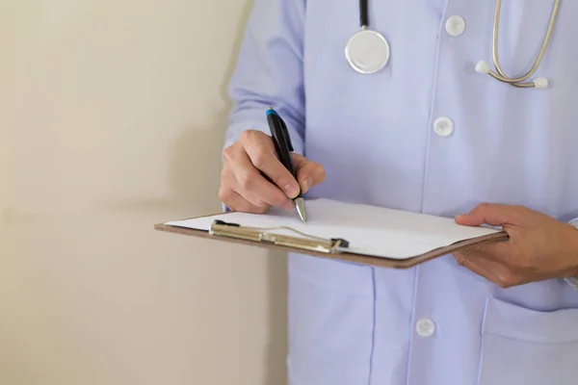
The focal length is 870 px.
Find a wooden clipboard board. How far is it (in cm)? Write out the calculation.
Position in the image: (325, 247)
Edge pixels: (154, 227), (507, 239)
Size in the image = √((507 - 154)² + (239 - 227)²) = 353 px
Physical size ≈ 30.3 cm
Distance from the camera = focal length · physical size / size in the image = 870 · 30.3 / 353 = 74.7 cm
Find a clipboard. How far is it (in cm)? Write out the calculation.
Position in the image: (345, 237)
Edge pixels: (154, 225), (504, 240)
Size in the image = √((504 - 154)² + (240 - 225)²) = 350 px
Physical size ≈ 32.9 cm
Distance from the camera = focal length · physical size / size in the image = 870 · 32.9 / 350 = 81.8 cm
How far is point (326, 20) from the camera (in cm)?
102.4
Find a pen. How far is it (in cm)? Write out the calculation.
Position in the image: (285, 154)
Edge pixels: (271, 107), (305, 222)
Size in the image = √((305 - 271)² + (222 - 107)²) = 120 px
Physical size ≈ 12.9 cm
Distance from the camera = focal length · physical size / size in the image = 870 · 12.9 / 120 = 93.5 cm
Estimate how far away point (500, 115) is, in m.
0.942
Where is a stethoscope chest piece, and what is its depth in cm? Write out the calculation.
Position in the image: (367, 51)
Edge pixels: (346, 45), (388, 57)
Size in the image = √((388 - 346)² + (57 - 45)²) = 44 px
Physical size ≈ 5.0 cm
Distance from the camera = focal length · physical size / size in the image = 870 · 5.0 / 44 = 98.9 cm
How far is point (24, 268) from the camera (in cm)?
100.9
